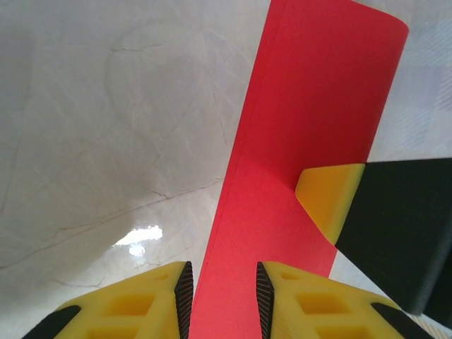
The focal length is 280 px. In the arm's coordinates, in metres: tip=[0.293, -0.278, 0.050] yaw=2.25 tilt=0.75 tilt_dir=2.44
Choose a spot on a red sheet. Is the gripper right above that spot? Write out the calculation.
Red sheet: pixel (328, 56)
Going straight down, the gripper lands at: (172, 237)
Gap right in the picture ≈ 0.091 m
Gap up in the picture ≈ 0.073 m
Picture right, in the arm's axes = (cos(yaw), sin(yaw)) = (cos(2.25), sin(2.25)) = (-0.628, 0.778)
Picture up, in the arm's axes = (-sin(yaw), cos(yaw)) = (-0.778, -0.628)
Move = gap right × picture right + gap up × picture up = 0.091 × (-0.628, 0.778) + 0.073 × (-0.778, -0.628) = (-0.114, 0.025) m
Goal = tip + move = (0.293, -0.278) + (-0.114, 0.025) = (0.179, -0.253) m
Distance to move = √((-0.114)² + 0.025²) = 0.117 m
Lined up (within 0.02 m)? 0.117 ≥ 0.02, so no
